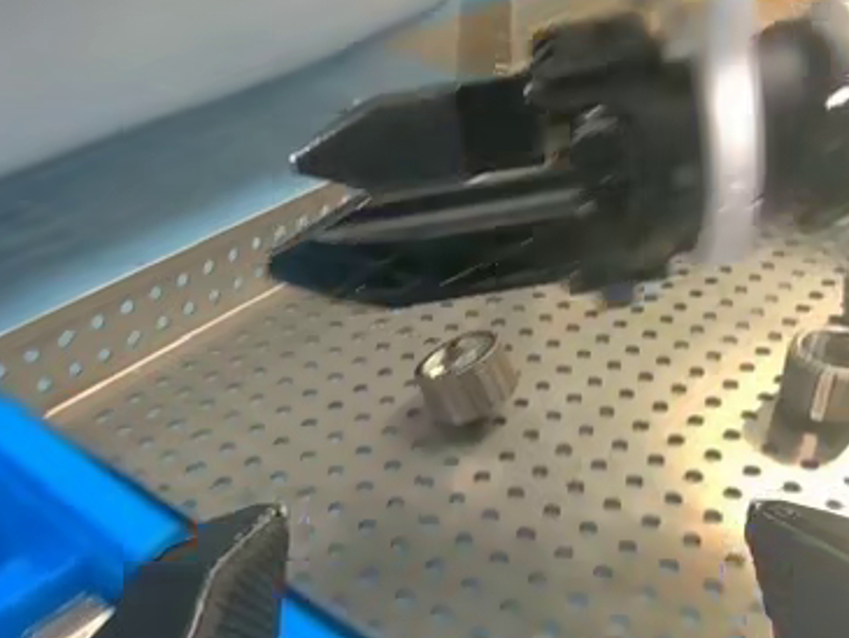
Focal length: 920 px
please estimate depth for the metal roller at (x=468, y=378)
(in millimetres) about 336 millimetres
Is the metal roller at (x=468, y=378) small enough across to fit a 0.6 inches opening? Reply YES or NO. NO
